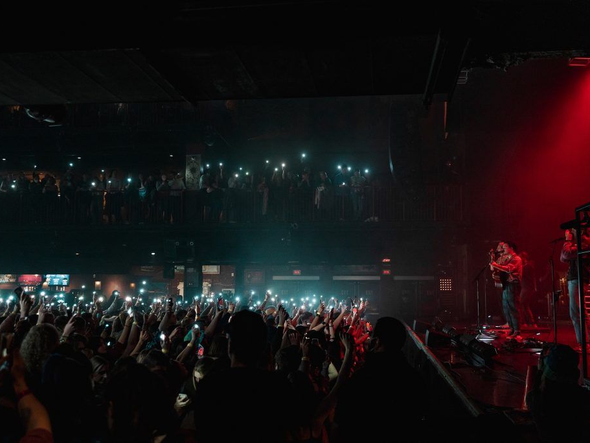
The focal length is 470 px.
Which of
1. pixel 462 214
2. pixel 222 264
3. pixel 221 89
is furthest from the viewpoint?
pixel 222 264

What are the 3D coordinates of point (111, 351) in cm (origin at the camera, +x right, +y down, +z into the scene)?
(-199, 140, 503)

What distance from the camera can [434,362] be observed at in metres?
7.74

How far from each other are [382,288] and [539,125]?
28.2ft

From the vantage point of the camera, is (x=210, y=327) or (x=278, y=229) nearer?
(x=210, y=327)

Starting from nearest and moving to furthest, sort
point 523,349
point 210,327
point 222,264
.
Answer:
point 210,327 < point 523,349 < point 222,264

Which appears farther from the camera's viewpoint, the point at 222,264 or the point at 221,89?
the point at 222,264

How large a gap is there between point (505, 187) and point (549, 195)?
1.62 metres

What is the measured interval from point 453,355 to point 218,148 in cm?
1478

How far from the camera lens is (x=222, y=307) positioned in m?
10.1

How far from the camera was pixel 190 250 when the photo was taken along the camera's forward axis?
19359 millimetres

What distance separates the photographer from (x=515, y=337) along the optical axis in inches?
394

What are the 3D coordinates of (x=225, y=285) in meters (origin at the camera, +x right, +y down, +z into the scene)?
(-3.28, 3.03, 21.97)

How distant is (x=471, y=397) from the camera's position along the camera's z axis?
17.5 ft

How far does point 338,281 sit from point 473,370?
39.2 ft

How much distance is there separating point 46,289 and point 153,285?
4.52 metres

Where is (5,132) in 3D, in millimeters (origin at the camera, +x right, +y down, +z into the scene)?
(-12642, -3873, 20280)

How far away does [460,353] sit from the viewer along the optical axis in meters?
9.29

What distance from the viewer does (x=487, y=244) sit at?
57.9 feet

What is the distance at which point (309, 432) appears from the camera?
122 inches

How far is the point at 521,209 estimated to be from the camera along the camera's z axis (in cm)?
1747

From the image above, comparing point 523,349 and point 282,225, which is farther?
point 282,225

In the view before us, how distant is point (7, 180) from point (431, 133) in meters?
17.9
